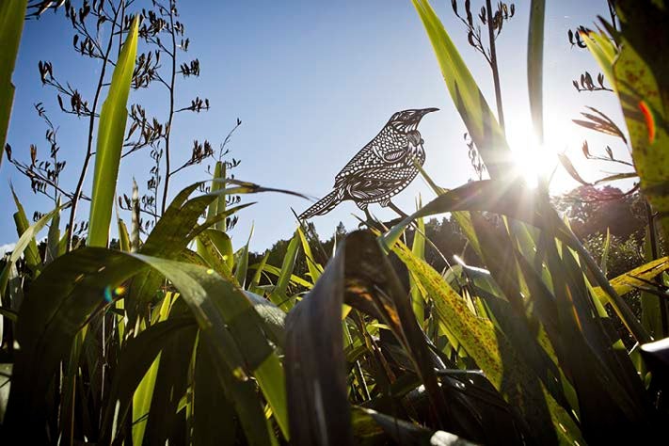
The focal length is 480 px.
Question: I'd like to know which is nearer the camera: the point at (104, 169) or the point at (354, 257).
Answer: the point at (354, 257)

Question: Does the green flax leaf seen at (111, 142) sit beyond the 46 cm mark from the camera? Yes or no?
Answer: yes

Question: How far off is the point at (463, 93) from whoever took this picture?
Answer: 95.2 cm

